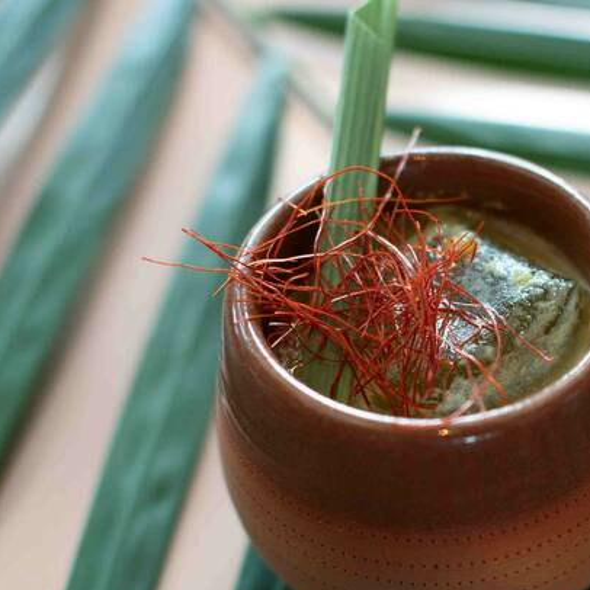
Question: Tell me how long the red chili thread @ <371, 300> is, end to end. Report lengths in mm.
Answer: Around 72mm

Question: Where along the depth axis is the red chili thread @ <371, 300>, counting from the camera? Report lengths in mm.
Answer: Around 374mm

